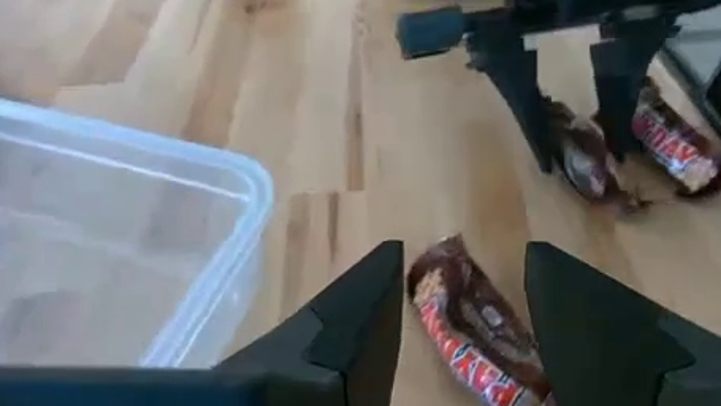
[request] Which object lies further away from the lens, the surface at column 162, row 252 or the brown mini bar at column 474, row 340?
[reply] The surface at column 162, row 252.
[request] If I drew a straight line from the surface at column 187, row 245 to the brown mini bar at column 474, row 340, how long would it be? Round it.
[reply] 16 centimeters.
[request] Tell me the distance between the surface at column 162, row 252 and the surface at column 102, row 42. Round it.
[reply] 25 centimeters.
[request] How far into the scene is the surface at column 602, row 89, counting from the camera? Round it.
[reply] 27 centimeters.
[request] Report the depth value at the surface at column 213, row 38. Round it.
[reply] 43 centimeters.
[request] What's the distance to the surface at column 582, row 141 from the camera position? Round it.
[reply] 27 centimeters.
